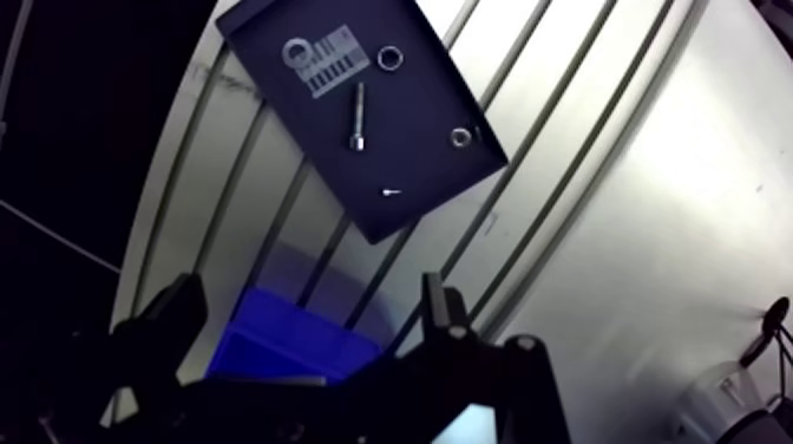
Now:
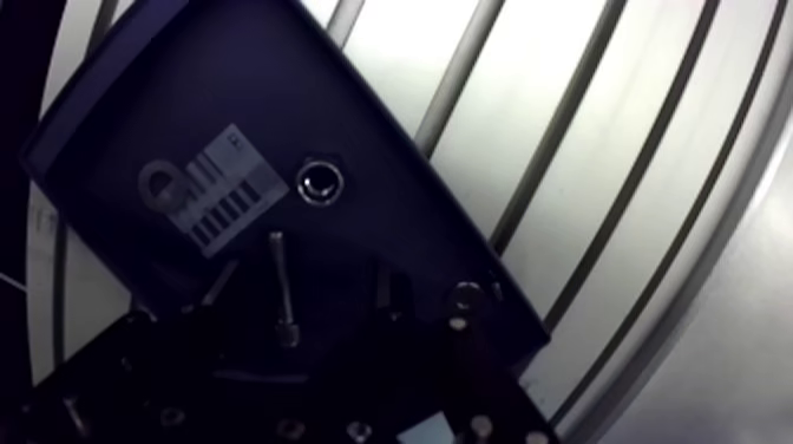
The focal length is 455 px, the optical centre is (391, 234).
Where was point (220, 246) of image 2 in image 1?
[324, 91]
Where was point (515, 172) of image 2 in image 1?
[492, 69]
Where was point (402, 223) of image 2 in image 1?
[429, 88]
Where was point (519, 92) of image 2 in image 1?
[497, 27]
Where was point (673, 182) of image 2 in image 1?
[590, 90]
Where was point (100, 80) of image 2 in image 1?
out of view
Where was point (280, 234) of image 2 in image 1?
[362, 84]
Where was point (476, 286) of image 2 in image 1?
[466, 132]
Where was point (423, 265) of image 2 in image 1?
[438, 114]
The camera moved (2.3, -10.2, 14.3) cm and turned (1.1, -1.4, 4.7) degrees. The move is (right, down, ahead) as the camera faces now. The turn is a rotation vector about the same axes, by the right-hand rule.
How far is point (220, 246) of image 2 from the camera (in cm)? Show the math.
In image 1: (324, 91)
Lens distortion: too large to triangulate
Depth by eye ≈ 18.5 cm
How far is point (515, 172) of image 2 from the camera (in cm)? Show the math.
In image 1: (492, 69)
Lens distortion: too large to triangulate
Depth by eye ≈ 18.7 cm
